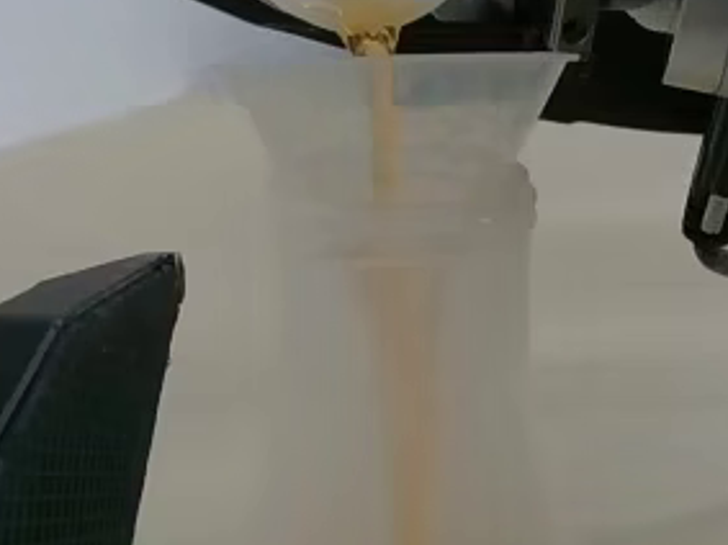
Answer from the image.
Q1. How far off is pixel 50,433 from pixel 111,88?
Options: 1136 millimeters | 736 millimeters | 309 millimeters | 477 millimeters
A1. 736 millimeters

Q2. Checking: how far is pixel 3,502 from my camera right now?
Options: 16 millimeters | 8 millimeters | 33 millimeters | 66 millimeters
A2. 66 millimeters

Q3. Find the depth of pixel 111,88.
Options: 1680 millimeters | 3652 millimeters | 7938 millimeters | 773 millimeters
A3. 773 millimeters

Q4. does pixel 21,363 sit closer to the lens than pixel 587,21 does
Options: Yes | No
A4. Yes

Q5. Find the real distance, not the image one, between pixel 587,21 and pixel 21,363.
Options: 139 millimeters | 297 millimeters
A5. 139 millimeters

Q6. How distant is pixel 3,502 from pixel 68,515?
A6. 10 millimeters

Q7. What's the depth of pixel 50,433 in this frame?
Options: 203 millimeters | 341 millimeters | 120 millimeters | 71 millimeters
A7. 71 millimeters

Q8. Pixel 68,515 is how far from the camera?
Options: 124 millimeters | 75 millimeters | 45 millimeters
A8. 75 millimeters

